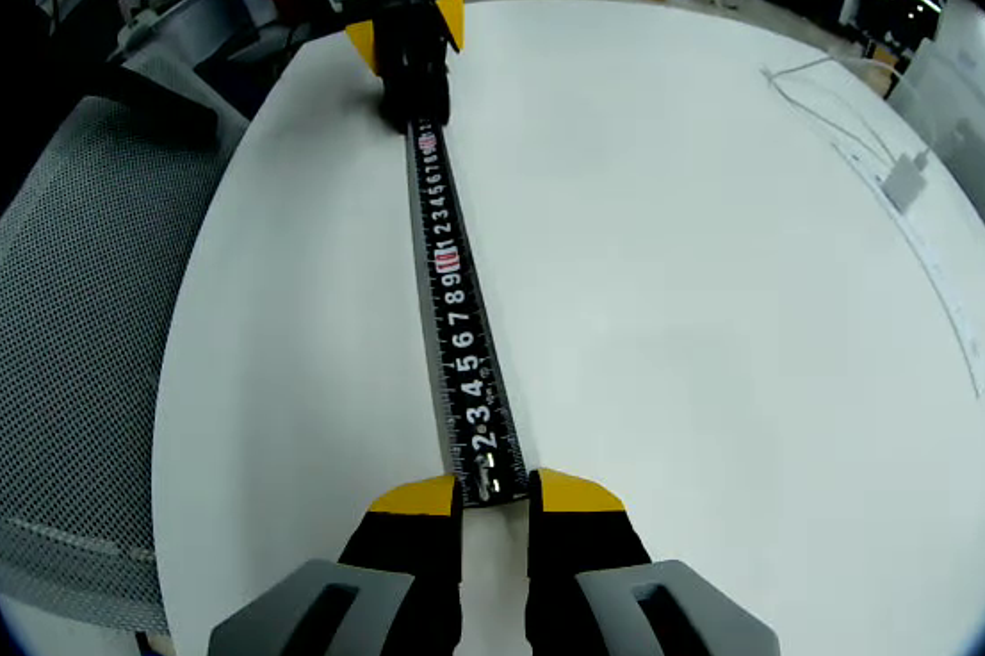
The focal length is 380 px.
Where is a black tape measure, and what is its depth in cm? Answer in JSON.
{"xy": [480, 430], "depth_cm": 12.3}
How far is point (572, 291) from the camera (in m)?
0.164
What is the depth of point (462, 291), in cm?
15.6
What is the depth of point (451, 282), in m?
0.159
